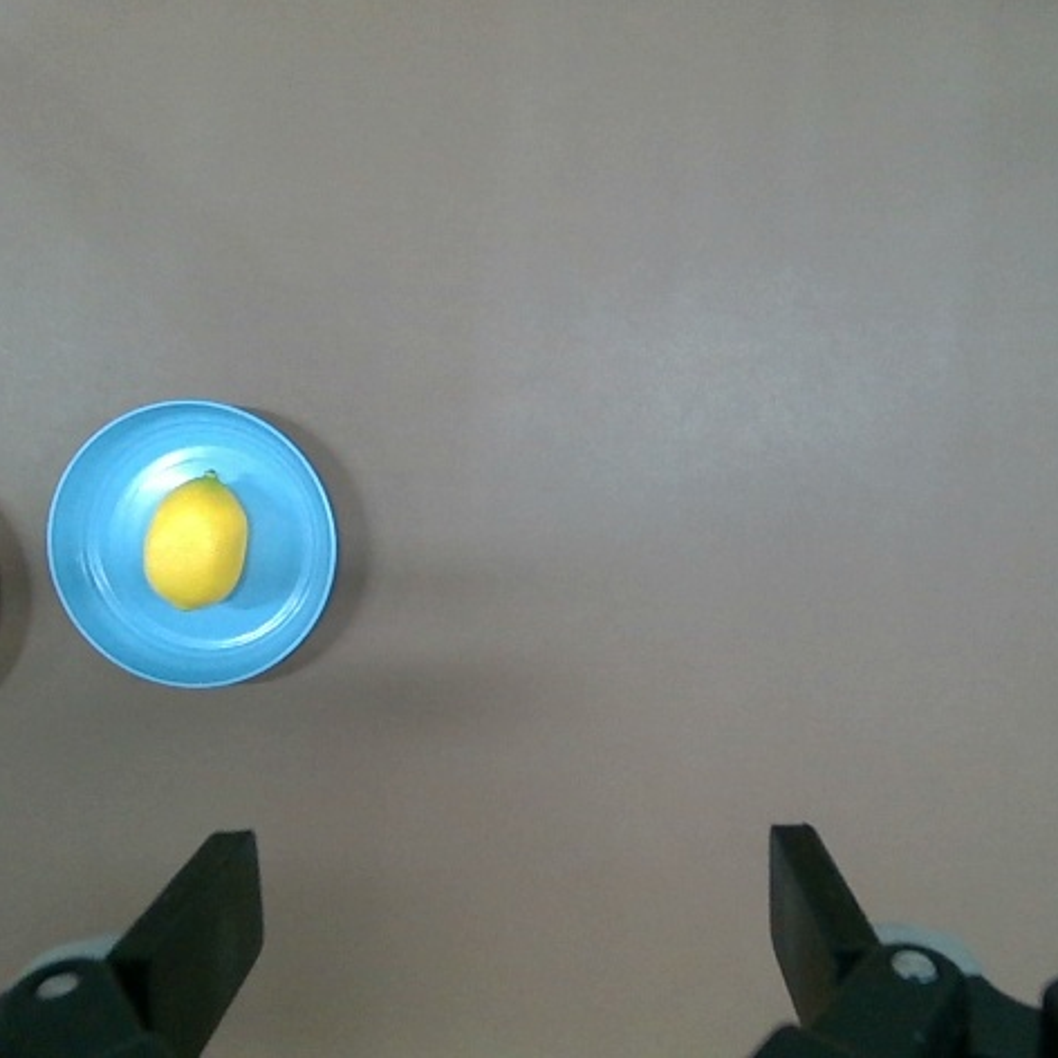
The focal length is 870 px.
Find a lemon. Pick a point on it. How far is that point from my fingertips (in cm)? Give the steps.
Where the fingertips would meet: pixel (517, 839), depth ~ 16.4 cm
Lemon: pixel (193, 554), depth ~ 55.8 cm
Ahead = object depth - fingertip depth = 55.8 - 16.4 = 39.4 cm
Right of the fingertips ~ -23.5 cm
Down from the fingertips ~ -4.0 cm
Distance = sqrt(ahead**2 + right**2 + down**2) = sqrt(39.4**2 + (-23.5)**2 + (-4.0)**2) = 46.1 cm
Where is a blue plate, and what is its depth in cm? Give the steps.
Position in the image: (158, 447)
Opposite edges: (48, 544), (337, 544)
Size in pixels = 337 - 48 = 289 px
Physical size ~ 20.4 cm
Depth = focal length * physical size / size in pixels = 870 * 20.4 / 289 = 61.4 cm
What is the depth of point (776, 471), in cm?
61.6
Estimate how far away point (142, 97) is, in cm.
60.4
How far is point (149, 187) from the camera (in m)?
0.608
